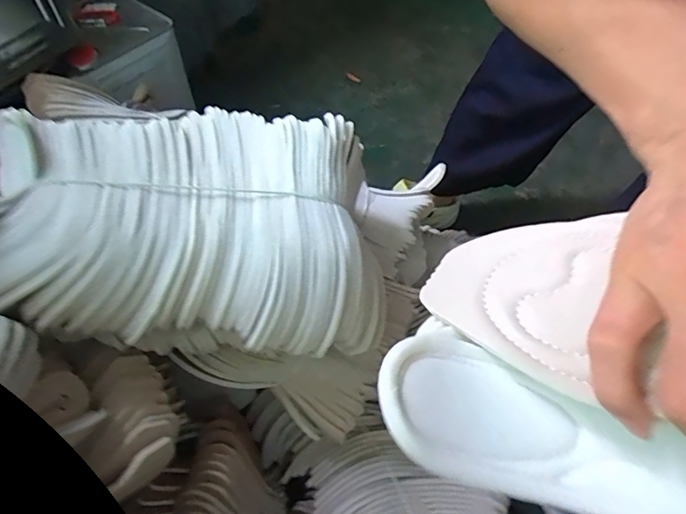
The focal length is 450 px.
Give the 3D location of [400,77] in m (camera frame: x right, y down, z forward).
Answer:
(0.158, -0.500, 1.265)

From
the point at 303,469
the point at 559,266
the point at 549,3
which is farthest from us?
the point at 303,469

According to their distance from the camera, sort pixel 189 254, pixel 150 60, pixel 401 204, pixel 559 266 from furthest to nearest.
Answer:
pixel 150 60 > pixel 401 204 > pixel 189 254 > pixel 559 266

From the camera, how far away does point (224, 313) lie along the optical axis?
1.349ft

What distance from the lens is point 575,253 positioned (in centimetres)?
19.7

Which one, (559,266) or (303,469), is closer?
(559,266)

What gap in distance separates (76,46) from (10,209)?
577 millimetres

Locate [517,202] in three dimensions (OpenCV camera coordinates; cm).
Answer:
(39.0, -12.3, 104.6)

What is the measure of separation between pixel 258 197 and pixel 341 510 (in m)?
0.367

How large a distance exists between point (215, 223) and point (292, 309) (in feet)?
0.358

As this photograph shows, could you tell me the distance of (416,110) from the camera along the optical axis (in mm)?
1183

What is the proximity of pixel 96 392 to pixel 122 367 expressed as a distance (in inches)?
1.25

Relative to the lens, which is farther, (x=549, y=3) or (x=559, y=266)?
(x=549, y=3)

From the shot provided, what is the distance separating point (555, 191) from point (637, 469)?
3.201ft

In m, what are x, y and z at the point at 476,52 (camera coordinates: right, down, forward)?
(0.364, -0.561, 1.265)

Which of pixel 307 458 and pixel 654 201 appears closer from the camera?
pixel 654 201

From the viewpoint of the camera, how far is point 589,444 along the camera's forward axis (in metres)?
0.177

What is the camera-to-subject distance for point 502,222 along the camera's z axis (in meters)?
1.039

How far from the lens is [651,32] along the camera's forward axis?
0.649 feet

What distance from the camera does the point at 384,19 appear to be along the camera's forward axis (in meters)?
1.875

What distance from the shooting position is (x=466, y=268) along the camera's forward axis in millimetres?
217

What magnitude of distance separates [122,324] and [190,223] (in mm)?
109

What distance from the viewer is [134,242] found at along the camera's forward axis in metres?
0.394
